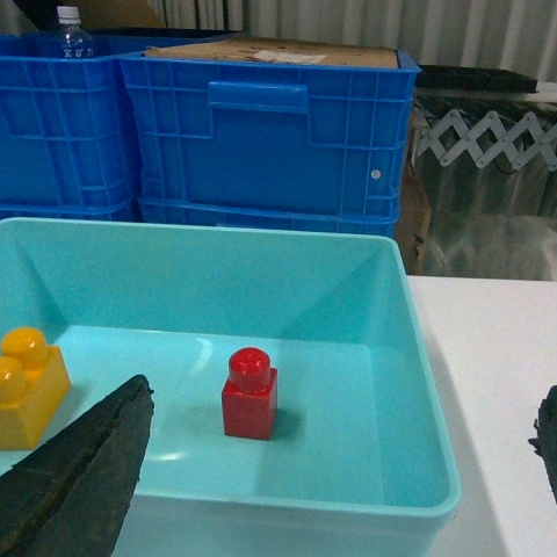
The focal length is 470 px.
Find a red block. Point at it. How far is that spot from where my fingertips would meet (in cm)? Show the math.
Where the fingertips would meet: at (345, 395), depth ≈ 10.1 cm
Red block: at (251, 396), depth ≈ 28.7 cm
Ahead = object depth - fingertip depth = 28.7 - 10.1 = 18.6 cm
Right of the fingertips ≈ -4.2 cm
Down from the fingertips ≈ 4.3 cm
Total distance = sqrt(ahead^2 + right^2 + down^2) = sqrt(18.6^2 + (-4.2)^2 + 4.3^2) = 19.5 cm
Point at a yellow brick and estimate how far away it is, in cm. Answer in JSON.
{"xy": [16, 386], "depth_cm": 27.5}
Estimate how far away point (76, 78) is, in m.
0.463
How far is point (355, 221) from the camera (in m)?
0.534
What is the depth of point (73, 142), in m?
0.498
